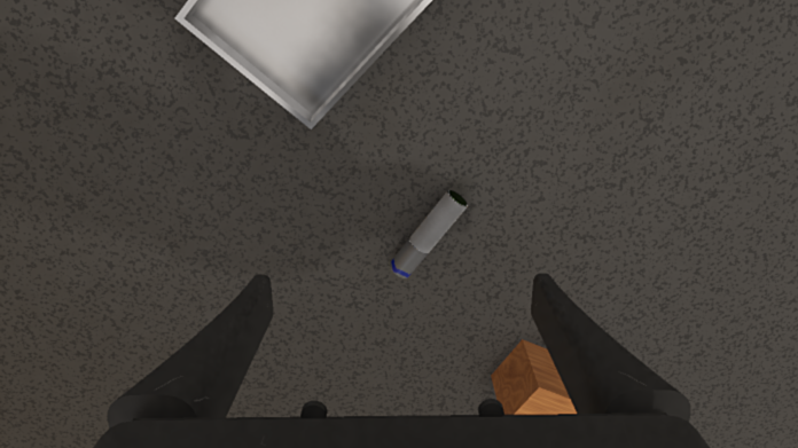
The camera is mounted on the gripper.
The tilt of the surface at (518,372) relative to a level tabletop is 90 degrees.
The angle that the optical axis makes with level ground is 57 degrees.
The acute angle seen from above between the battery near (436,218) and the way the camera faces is 37 degrees.
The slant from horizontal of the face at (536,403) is 0 degrees.
